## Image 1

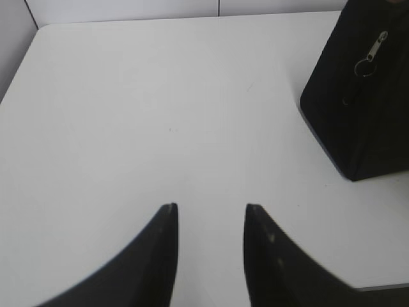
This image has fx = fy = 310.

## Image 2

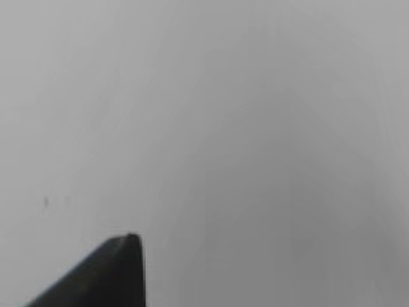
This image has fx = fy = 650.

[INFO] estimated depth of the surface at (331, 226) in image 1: 35.6 cm
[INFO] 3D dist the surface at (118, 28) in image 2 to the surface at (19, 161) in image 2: 7.8 cm
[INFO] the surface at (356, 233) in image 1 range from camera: 35.1 cm
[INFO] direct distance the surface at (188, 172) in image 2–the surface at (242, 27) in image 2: 7.5 cm
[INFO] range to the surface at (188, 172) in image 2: 30.0 cm
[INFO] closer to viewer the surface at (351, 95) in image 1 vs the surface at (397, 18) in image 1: the surface at (397, 18) in image 1
